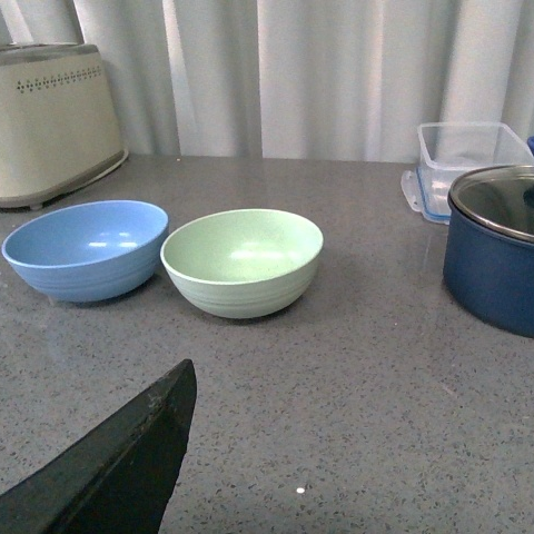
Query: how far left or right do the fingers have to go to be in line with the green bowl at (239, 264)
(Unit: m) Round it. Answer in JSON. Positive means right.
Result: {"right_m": -0.10}
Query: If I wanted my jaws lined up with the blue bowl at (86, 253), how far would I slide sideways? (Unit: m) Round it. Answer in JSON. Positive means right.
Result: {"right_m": -0.26}
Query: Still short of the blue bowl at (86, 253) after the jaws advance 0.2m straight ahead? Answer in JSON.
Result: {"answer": true}
